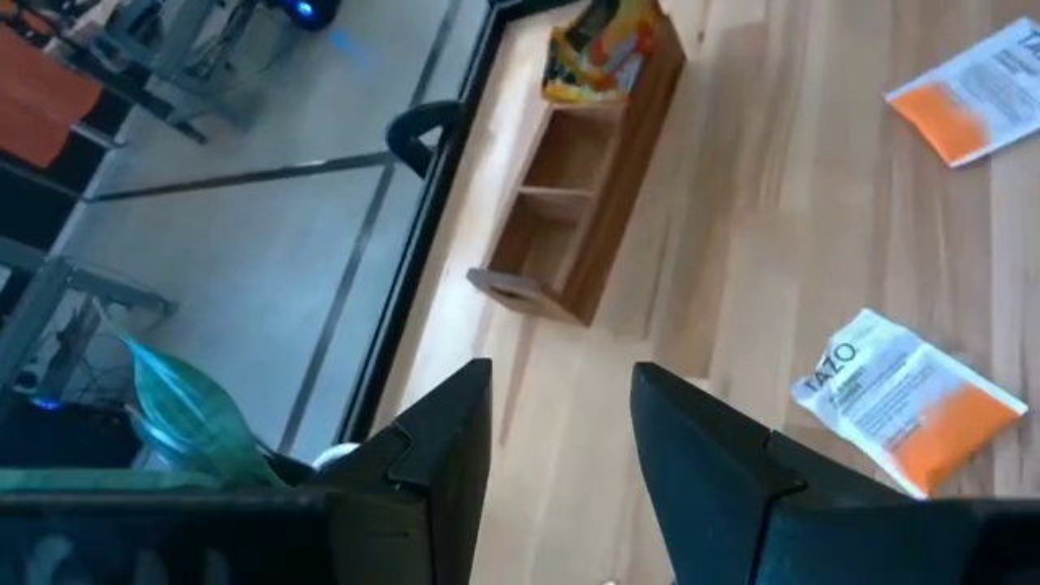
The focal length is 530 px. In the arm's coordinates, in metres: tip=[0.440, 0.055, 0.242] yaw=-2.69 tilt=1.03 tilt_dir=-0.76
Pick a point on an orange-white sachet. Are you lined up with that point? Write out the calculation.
Orange-white sachet: at (894, 395)
Going straight down, the gripper lands at: (764, 538)
Error right in the image ≈ 0.079 m
Error up in the image ≈ 0.060 m
Image right, in the arm's axes = (cos(yaw), sin(yaw)) = (cos(-2.69), sin(-2.69)) = (-0.900, -0.436)
Image up, in the arm's axes = (-sin(yaw), cos(yaw)) = (0.436, -0.900)
Move = error right × image right + error up × image up = 0.079 × (-0.900, -0.436) + 0.060 × (0.436, -0.900) = (-0.045, -0.088) m
Goal = tip + move = (0.440, 0.055) + (-0.045, -0.088) = (0.395, -0.033) m
Length of the move = √((-0.045)² + (-0.088)²) = 0.099 m
Lined up (within 0.02 m)? 0.099 ≥ 0.02, so no
